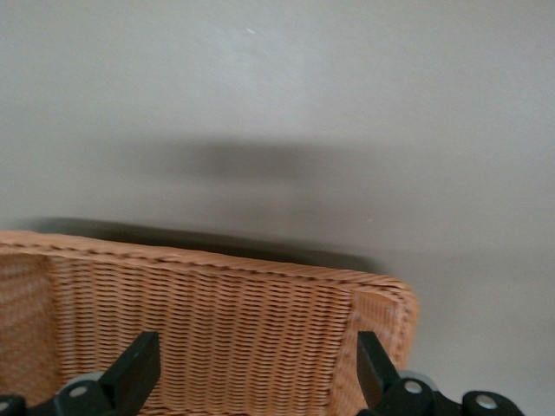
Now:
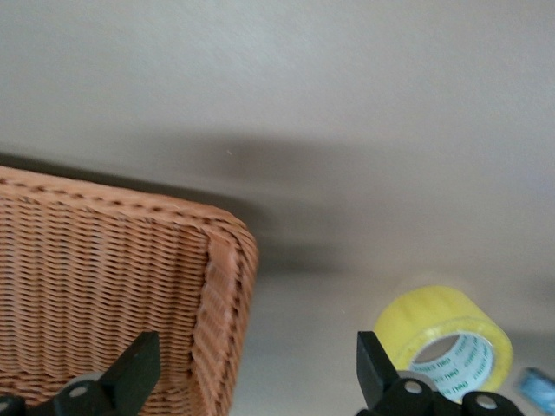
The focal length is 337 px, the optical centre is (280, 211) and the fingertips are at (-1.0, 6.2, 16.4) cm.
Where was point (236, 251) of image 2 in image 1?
[402, 309]
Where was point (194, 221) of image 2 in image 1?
[372, 288]
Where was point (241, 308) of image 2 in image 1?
[401, 353]
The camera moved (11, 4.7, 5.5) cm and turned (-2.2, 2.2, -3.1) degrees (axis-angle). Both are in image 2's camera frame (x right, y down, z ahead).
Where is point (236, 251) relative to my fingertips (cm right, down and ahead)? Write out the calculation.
In image 1: (402, 309)
Lens distortion: small
Without the rotation = (402, 309) rotated by (2.2, -2.2, 3.1) degrees = (381, 300)
Shift in x = 381 - 236 = 145 px
Pixels from centre = 381 - 280 = 101 px
Depth = (focal length * move right - pixels from centre * move ahead) / shift = (337 * 11 - 101 * 5.5) / 145 = (3707 - 555.5) / 145 = 3151.5 / 145 = 21.7 cm
Right of the camera = (x - centre x) * depth / focal length = (236 - 280) * 21.7 / 337 = -2.8 cm
Down from the camera = (y - centre y) * depth / focal length = (251 - 211) * 21.7 / 337 = 2.6 cm
From the fingertips = (right, down, depth) - fingertips = (-2.8, 2.6, 21.7) - (-1.0, 6.2, 16.4) = (-1.8, -3.6, 5.3) cm
Between the fingers? no
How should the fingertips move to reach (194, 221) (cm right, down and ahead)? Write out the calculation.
In image 1: (372, 288)
Lens distortion: small
Without the rotation = (372, 288) rotated by (2.2, -2.2, 3.1) degrees = (354, 278)
Shift in x = 354 - 194 = 160 px
Pixels from centre = 354 - 280 = 74 px
Depth = (focal length * move right - pixels from centre * move ahead) / shift = (337 * 11 - 74 * 5.5) / 160 = (3707 - 407) / 160 = 3300 / 160 = 20.6 cm
Right of the camera = (x - centre x) * depth / focal length = (194 - 280) * 20.6 / 337 = -5.3 cm
Down from the camera = (y - centre y) * depth / focal length = (221 - 211) * 20.6 / 337 = 0.6 cm
From the fingertips = (right, down, depth) - fingertips = (-5.3, 0.6, 20.6) - (-1.0, 6.2, 16.4) = (-4.3, -5.6, 4.2) cm
Between the fingers? no
